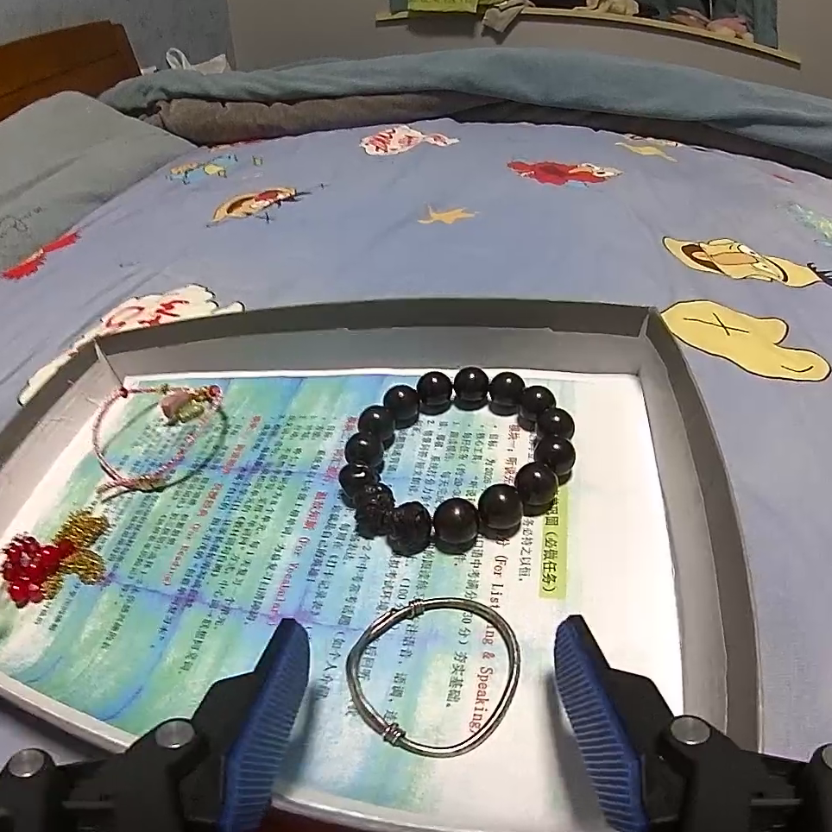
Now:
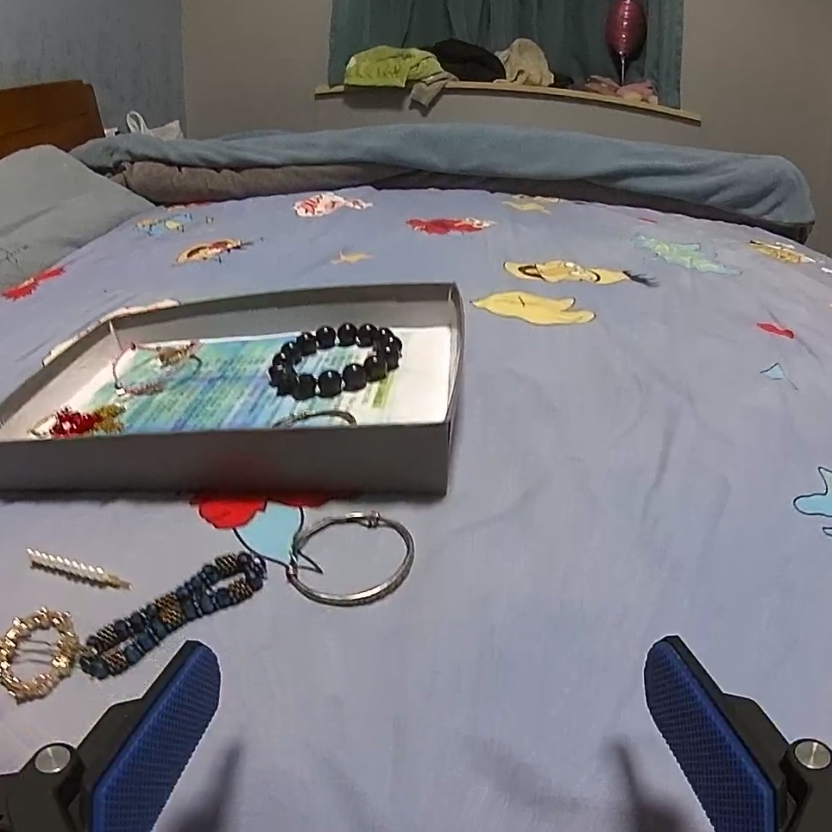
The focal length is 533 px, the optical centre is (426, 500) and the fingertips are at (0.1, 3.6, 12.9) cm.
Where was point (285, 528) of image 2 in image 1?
out of view
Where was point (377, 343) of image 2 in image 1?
[532, 424]
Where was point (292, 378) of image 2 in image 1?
[386, 508]
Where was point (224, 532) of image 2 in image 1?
out of view
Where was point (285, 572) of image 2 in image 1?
out of view
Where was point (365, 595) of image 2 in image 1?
out of view
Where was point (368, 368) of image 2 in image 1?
[524, 491]
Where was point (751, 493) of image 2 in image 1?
out of view
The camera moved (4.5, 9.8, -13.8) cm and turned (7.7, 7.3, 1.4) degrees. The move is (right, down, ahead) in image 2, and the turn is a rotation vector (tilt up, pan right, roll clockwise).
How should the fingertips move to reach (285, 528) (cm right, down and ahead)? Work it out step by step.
Same point in image 1: out of view, so can't triangulate
Depth by eye ~ 21.4 cm
Right of the camera ~ -5.8 cm
Down from the camera ~ 1.2 cm
From the fingertips = (right, down, depth) - fingertips = (-5.8, 1.2, 21.4) - (0.1, 3.6, 12.9) = (-5.9, -2.4, 8.5) cm
Between the fingers? no
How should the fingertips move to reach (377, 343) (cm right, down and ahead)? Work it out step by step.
Same point in image 1: (532, 424)
Lens distortion: small
Corrected for the turn = (532, 424) rotated by (-7.7, -7.3, -1.4) degrees = (461, 495)
Disparity in y = 495 - 343 = 152 px
Pixels from centre = 495 - 500 = -5 px
Depth = (focal length * move down - pixels from centre * move ahead) / disparity = (533 * 9.8 - (-5) * (-13.8)) / 152 = (5223.4 - 69) / 152 = 5154.4 / 152 = 33.9 cm
Right of the camera ~ -3.2 cm
Down from the camera ~ -10.3 cm
From the fingertips = (right, down, depth) - fingertips = (-3.2, -10.3, 33.9) - (0.1, 3.6, 12.9) = (-3.3, -13.9, 21.0) cm
Between the fingers? no
